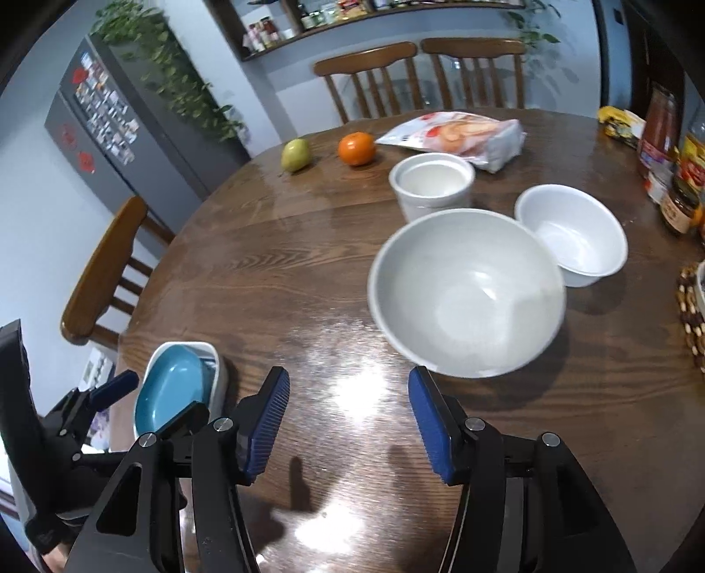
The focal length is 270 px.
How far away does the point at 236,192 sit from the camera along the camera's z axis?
522 millimetres

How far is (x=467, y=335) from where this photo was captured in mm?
204

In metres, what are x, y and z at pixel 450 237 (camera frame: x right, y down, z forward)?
(0.086, -0.055, 0.218)

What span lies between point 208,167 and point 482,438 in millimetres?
1452

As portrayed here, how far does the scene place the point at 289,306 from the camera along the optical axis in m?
0.29

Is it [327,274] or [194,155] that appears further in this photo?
[194,155]

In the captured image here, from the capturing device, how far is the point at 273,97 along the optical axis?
109.3cm

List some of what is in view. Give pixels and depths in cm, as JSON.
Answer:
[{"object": "white straight-sided pot", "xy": [432, 185], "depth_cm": 27.0}, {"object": "large white bowl", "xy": [466, 290], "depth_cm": 22.2}, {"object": "smaller white bowl", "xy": [573, 233], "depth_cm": 21.1}]

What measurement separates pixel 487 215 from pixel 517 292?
68mm

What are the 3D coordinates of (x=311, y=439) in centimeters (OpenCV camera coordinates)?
(-3.2, 11.4, 20.4)

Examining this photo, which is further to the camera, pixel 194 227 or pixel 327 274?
pixel 194 227

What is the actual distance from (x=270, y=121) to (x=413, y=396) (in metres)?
1.45

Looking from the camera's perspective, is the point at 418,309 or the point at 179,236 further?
the point at 179,236

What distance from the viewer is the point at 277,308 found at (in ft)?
0.96

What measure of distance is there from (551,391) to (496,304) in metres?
0.09

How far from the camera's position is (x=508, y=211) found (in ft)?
0.86

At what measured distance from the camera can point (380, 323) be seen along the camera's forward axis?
0.578 ft

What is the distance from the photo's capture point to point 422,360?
0.15 meters
